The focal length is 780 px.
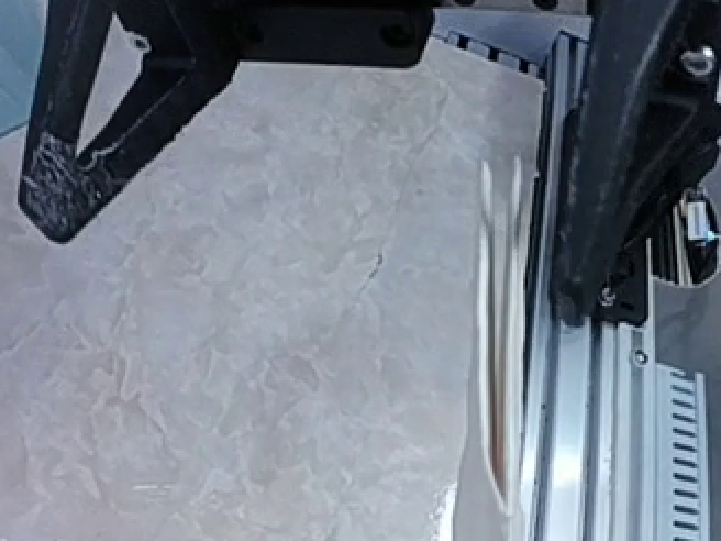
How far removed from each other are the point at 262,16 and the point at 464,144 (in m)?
0.41

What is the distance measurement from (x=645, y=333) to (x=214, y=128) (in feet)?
1.06

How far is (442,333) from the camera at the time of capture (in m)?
0.47

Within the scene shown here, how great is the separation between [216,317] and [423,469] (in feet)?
0.46

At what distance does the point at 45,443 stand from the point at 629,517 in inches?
12.63

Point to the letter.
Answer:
(495, 315)

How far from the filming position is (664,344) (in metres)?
0.50

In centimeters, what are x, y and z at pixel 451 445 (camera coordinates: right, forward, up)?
(4.9, 42.4, -9.7)

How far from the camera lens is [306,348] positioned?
43.8cm

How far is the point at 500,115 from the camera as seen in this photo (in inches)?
23.52

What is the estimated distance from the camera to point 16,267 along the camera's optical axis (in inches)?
16.40

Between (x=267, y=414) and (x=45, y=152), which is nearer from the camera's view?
(x=45, y=152)

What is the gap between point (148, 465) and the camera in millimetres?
375

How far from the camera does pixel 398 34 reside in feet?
0.55

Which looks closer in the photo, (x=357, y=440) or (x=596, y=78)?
(x=596, y=78)

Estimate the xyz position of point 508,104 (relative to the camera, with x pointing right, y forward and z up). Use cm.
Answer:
(11.9, 60.9, 13.4)

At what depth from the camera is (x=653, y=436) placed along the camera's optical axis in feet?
1.49

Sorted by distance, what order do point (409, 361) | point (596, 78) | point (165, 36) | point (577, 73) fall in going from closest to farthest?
point (596, 78) < point (165, 36) < point (409, 361) < point (577, 73)
